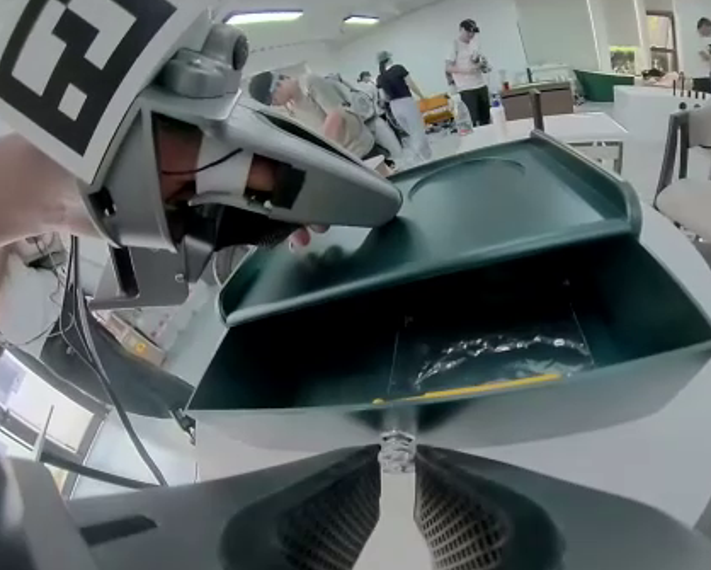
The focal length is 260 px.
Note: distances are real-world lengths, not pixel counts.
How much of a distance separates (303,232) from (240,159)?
0.276 feet

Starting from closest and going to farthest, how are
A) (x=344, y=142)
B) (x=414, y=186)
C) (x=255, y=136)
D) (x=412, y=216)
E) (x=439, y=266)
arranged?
(x=255, y=136) → (x=439, y=266) → (x=412, y=216) → (x=414, y=186) → (x=344, y=142)

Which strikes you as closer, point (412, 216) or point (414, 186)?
point (412, 216)

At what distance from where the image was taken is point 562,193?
0.337ft

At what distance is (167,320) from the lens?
2652mm

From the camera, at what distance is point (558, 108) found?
6.570ft

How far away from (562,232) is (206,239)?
16.8 cm

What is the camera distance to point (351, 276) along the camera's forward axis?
136 mm

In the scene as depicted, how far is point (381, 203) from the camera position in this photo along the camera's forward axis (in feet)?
0.451

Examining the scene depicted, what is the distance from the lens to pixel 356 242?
15.9cm

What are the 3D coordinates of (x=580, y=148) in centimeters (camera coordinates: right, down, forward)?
(84.8, -58.4, 73.5)

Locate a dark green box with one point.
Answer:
(543, 380)

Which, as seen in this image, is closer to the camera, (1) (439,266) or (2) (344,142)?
(1) (439,266)

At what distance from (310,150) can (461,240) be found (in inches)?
3.06

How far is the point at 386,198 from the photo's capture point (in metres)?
0.137

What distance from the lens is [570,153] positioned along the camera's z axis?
4.46 inches

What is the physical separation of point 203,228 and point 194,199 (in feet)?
0.083

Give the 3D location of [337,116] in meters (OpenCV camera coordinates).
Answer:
(-0.148, -1.122, 1.613)
